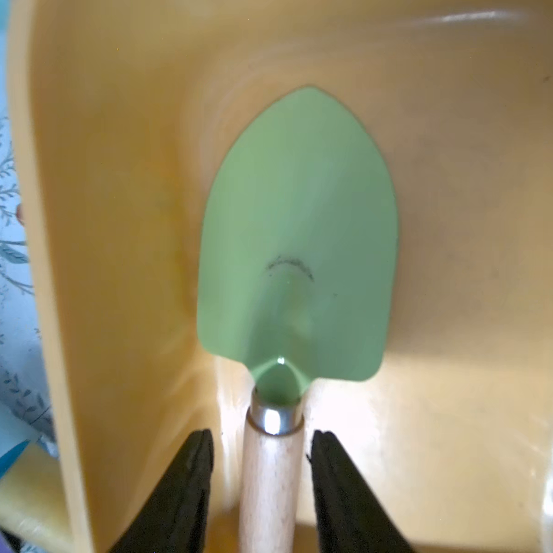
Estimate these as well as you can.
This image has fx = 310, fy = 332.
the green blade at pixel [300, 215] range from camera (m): 0.107
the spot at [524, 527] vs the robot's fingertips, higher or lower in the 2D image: lower
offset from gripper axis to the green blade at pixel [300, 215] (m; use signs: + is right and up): (0.012, 0.056)
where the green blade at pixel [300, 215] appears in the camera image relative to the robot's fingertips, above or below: above
